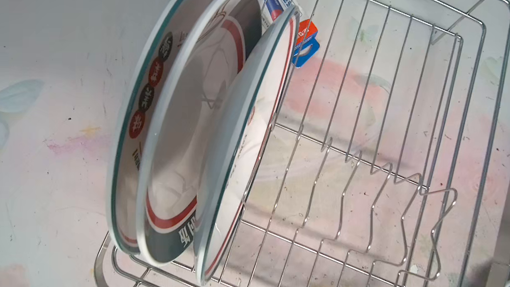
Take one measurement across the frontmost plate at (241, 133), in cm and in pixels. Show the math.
Physical span ≈ 13.9 cm
Opposite edges: (196, 260), (284, 11)
Span in pixels = √((284 − 196)² + (260 − 11)²) = 264 px
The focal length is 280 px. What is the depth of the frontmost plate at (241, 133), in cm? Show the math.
Distance = focal length × physical span ÷ span in pixels = 280 × 13.9 ÷ 264 = 14.7 cm
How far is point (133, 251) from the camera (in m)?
0.163
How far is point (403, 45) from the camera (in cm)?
37.5
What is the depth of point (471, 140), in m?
0.363
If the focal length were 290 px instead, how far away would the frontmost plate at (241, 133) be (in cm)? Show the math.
Distance = focal length × physical span ÷ span in pixels = 290 × 13.9 ÷ 264 = 15.3 cm
